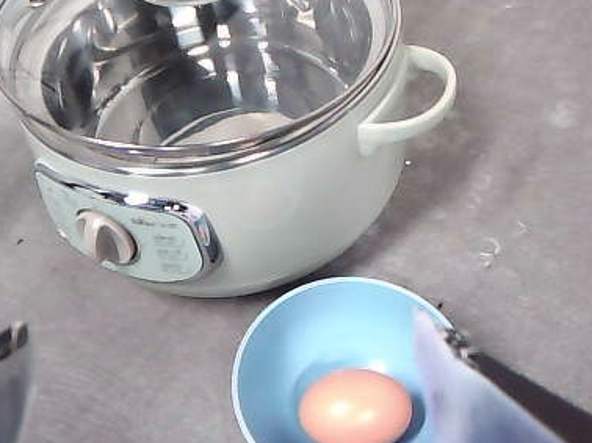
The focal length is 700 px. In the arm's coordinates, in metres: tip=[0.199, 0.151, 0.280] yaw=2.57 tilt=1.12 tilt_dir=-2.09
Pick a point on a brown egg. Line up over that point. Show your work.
Brown egg: pixel (354, 407)
Spot straight below the gripper: below the image
Offset right in the image ≈ 0.039 m
Offset up in the image ≈ 0.100 m
Image right, in the arm's axes = (cos(yaw), sin(yaw)) = (cos(2.57), sin(2.57)) = (-0.841, 0.541)
Image up, in the arm's axes = (-sin(yaw), cos(yaw)) = (-0.541, -0.841)
Move = offset right * image right + offset up * image up = 0.039 * (-0.841, 0.541) + 0.100 * (-0.541, -0.841) = (-0.087, -0.063) m
New position = tip + move = (0.199, 0.151) + (-0.087, -0.063) = (0.112, 0.088) m
Distance to move = sqrt((-0.087)^2 + (-0.063)^2) = 0.107 m
Lined up before the move (within 0.02 m)? 0.107 >= 0.02, so no
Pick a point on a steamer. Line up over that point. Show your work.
Steamer: pixel (281, 210)
Spot straight below the gripper: below the image
Offset right in the image ≈ 0.009 m
Offset up in the image ≈ 0.184 m
Image right, in the arm's axes = (cos(yaw), sin(yaw)) = (cos(2.57), sin(2.57)) = (-0.841, 0.541)
Image up, in the arm's axes = (-sin(yaw), cos(yaw)) = (-0.541, -0.841)
Move = offset right * image right + offset up * image up = 0.009 * (-0.841, 0.541) + 0.184 * (-0.541, -0.841) = (-0.107, -0.150) m
New position = tip + move = (0.199, 0.151) + (-0.107, -0.150) = (0.092, 0.001) m
Distance to move = sqrt((-0.107)^2 + (-0.150)^2) = 0.184 m
Lined up before the move (within 0.02 m)? 0.184 >= 0.02, so no
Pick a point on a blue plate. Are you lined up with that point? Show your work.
Blue plate: pixel (257, 414)
Spot straight below the gripper: below the image
Offset right in the image ≈ -0.012 m
Offset up in the image ≈ 0.099 m
Image right, in the arm's axes = (cos(yaw), sin(yaw)) = (cos(2.57), sin(2.57)) = (-0.841, 0.541)
Image up, in the arm's axes = (-sin(yaw), cos(yaw)) = (-0.541, -0.841)
Move = offset right * image right + offset up * image up = -0.012 * (-0.841, 0.541) + 0.099 * (-0.541, -0.841) = (-0.043, -0.090) m
New position = tip + move = (0.199, 0.151) + (-0.043, -0.090) = (0.156, 0.061) m
Distance to move = sqrt((-0.043)^2 + (-0.090)^2) = 0.100 m
Lined up (within 0.02 m)? 0.100 >= 0.02, so no
